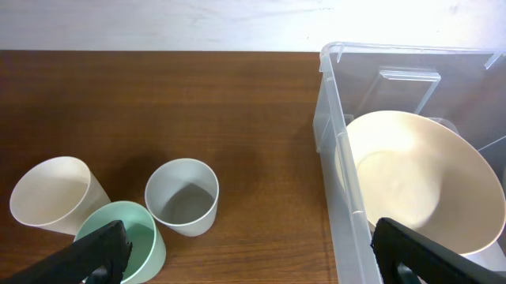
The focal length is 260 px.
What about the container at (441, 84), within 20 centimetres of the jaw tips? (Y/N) N.
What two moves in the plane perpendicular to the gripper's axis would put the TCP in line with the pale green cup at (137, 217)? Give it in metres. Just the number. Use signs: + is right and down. (-0.129, 0.128)
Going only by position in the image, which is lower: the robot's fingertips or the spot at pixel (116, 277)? The spot at pixel (116, 277).
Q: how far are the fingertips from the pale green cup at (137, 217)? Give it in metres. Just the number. 0.234
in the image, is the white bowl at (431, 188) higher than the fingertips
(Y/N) Y.
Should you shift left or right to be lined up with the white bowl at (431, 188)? right
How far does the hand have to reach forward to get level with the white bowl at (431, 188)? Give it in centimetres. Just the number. 21.1
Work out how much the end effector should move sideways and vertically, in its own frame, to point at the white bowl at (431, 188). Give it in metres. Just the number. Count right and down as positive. (0.239, 0.134)
